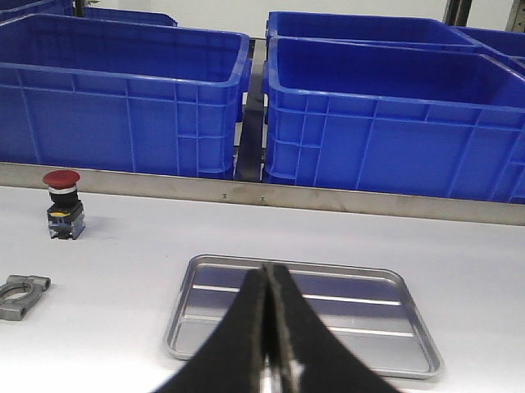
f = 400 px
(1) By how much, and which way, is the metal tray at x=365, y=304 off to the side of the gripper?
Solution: 10.2 cm to the right.
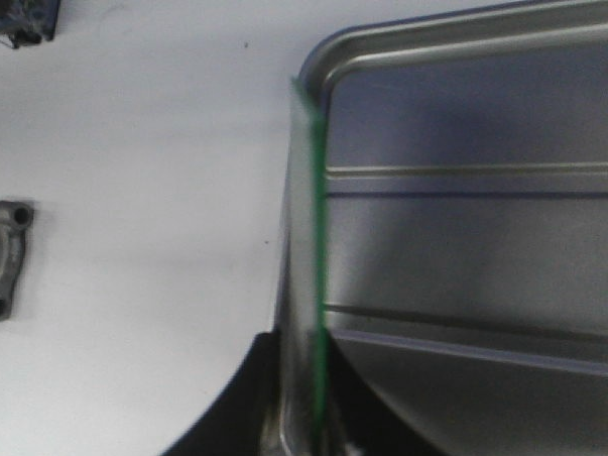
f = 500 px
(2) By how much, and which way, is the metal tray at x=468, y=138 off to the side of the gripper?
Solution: 5.3 cm to the right.
